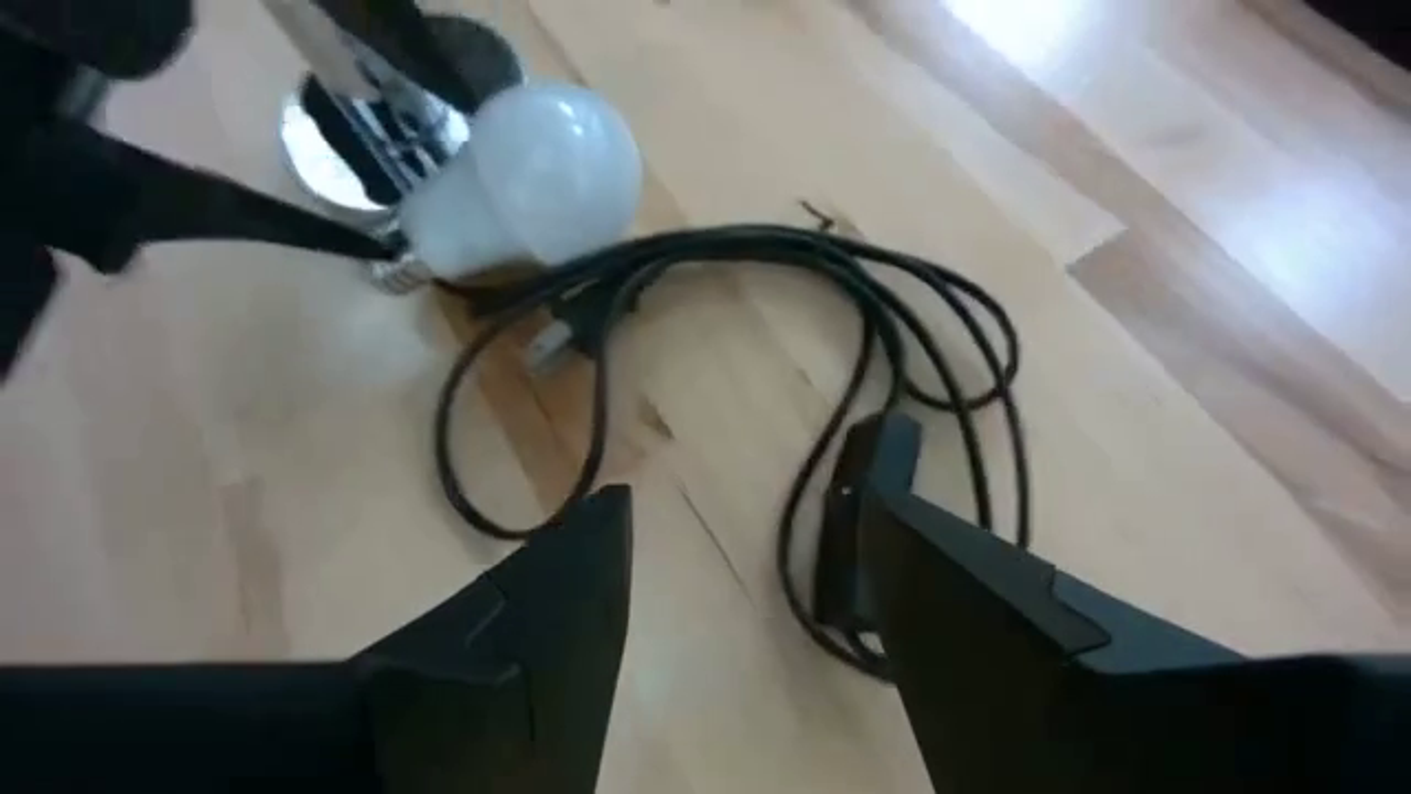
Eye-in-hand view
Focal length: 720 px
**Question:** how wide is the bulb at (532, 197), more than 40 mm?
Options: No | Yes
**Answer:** Yes

